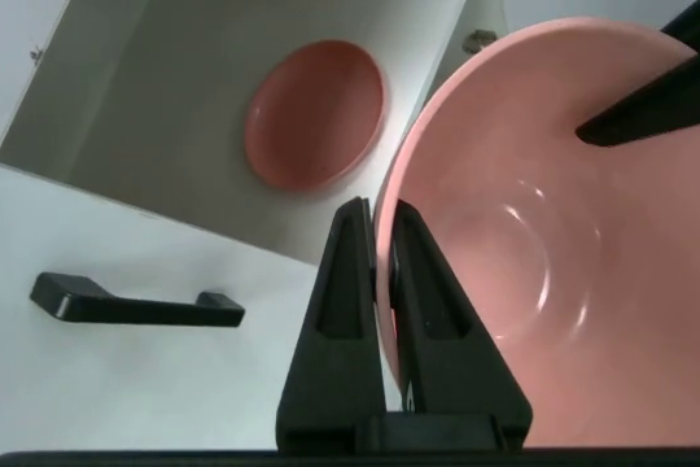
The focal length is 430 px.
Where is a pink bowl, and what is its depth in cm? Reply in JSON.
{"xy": [315, 114], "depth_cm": 44.1}
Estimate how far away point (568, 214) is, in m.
0.18
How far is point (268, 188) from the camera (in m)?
0.46
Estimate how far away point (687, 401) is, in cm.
15.2
